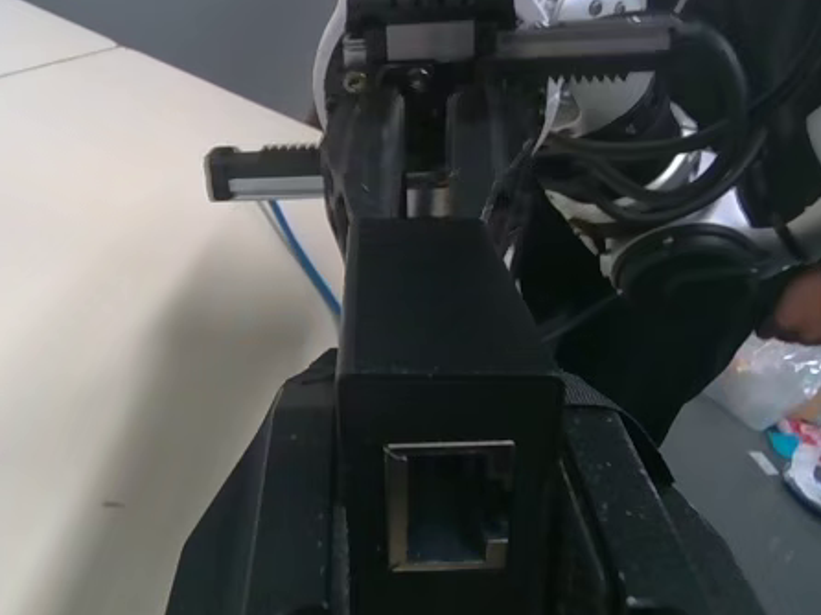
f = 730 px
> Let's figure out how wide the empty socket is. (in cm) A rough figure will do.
1 cm
